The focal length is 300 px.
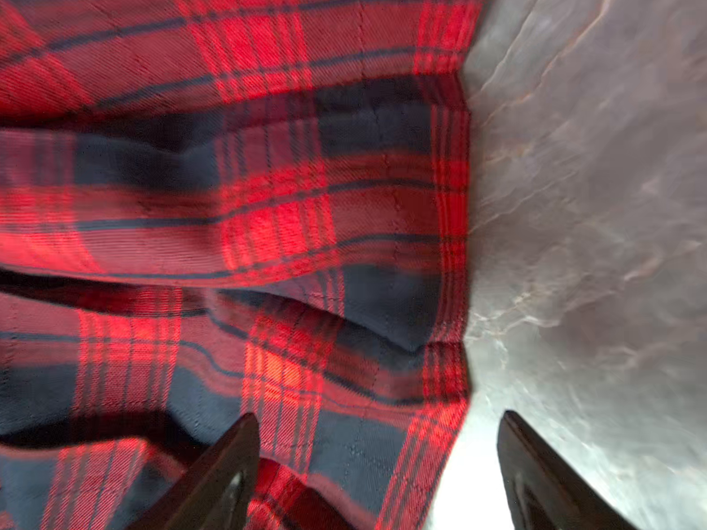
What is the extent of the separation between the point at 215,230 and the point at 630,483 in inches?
6.83

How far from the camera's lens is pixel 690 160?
0.089 m

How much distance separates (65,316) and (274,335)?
0.335 ft

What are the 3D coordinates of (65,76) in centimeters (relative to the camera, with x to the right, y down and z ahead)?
(-10.9, -6.8, 12.2)

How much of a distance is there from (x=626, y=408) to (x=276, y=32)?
18.1 cm

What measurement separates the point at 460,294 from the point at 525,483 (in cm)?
6.9

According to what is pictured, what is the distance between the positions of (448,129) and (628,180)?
67 millimetres

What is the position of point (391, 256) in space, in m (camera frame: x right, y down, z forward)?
(0.016, -0.003, 0.124)

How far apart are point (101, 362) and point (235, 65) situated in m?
0.153

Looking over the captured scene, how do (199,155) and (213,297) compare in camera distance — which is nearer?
(199,155)

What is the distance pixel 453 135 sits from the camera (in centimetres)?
12.6

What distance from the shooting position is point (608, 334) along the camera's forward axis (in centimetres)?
10.2

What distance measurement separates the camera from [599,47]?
0.336ft

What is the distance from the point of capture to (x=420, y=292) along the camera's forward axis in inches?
4.94

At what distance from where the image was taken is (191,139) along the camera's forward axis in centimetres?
12.6

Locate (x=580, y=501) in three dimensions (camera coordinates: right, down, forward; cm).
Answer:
(4.7, 4.5, 6.0)

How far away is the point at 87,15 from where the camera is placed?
113mm

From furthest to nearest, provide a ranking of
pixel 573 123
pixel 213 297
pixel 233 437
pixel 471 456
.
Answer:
pixel 213 297, pixel 471 456, pixel 573 123, pixel 233 437

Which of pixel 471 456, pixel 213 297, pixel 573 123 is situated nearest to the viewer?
pixel 573 123

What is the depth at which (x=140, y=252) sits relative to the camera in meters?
0.123

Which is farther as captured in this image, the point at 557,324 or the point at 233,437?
the point at 557,324

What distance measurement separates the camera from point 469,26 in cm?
12.1

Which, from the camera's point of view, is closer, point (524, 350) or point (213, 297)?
point (524, 350)
